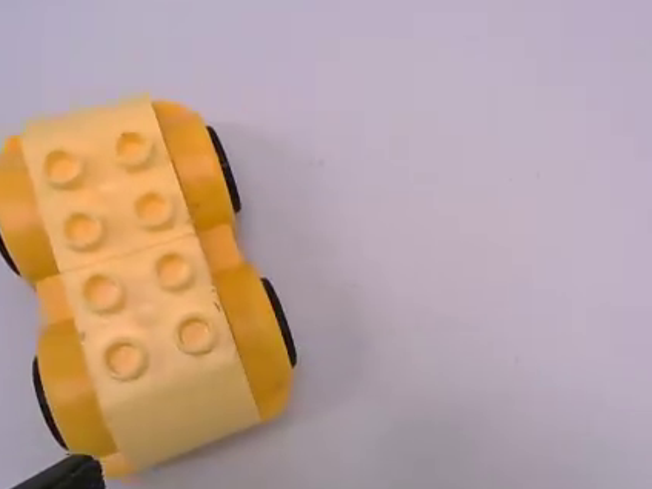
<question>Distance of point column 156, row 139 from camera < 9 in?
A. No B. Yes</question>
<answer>B</answer>
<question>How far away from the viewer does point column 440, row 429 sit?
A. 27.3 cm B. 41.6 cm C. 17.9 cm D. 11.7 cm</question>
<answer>C</answer>
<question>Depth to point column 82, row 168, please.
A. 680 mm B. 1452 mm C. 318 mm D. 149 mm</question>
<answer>D</answer>
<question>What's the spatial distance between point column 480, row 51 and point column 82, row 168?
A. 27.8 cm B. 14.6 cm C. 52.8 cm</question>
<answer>B</answer>
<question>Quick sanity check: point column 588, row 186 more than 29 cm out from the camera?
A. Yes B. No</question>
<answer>B</answer>
